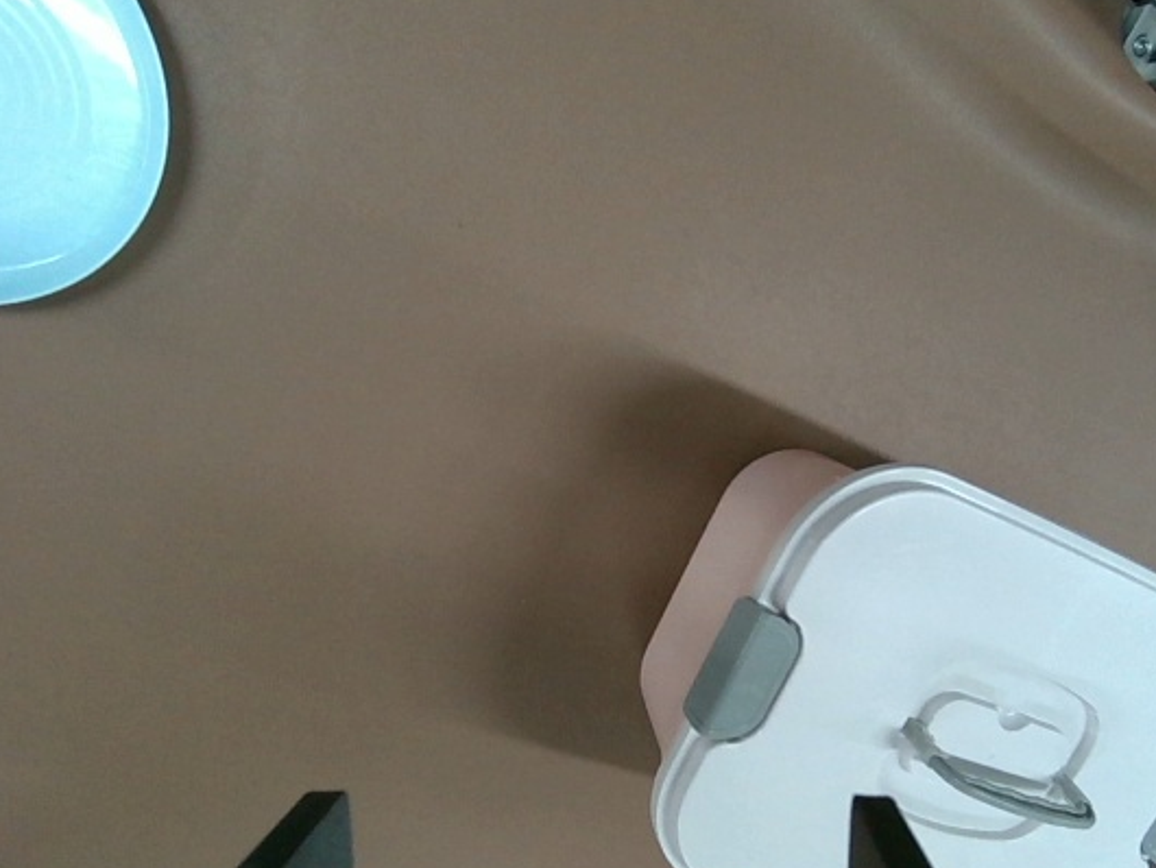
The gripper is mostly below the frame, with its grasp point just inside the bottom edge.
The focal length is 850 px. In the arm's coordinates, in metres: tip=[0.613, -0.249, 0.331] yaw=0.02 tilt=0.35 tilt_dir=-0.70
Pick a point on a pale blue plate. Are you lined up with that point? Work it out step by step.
Pale blue plate: at (57, 81)
Going straight down, the gripper lands at: (474, 455)
Offset right in the image ≈ -0.165 m
Offset up in the image ≈ 0.183 m
Image right, in the arm's axes = (cos(yaw), sin(yaw)) = (cos(0.02), sin(0.02)) = (1.000, 0.020)
Image up, in the arm's axes = (-sin(yaw), cos(yaw)) = (-0.020, 1.000)
Move = offset right · image right + offset up · image up = -0.165 · (1.000, 0.020) + 0.183 · (-0.020, 1.000) = (-0.169, 0.180) m
Target = tip + move = (0.613, -0.249) + (-0.169, 0.180) = (0.444, -0.069) m
Distance to move = √((-0.169)² + 0.180²) = 0.247 m
Lined up (within 0.02 m)? 0.247 ≥ 0.02, so no
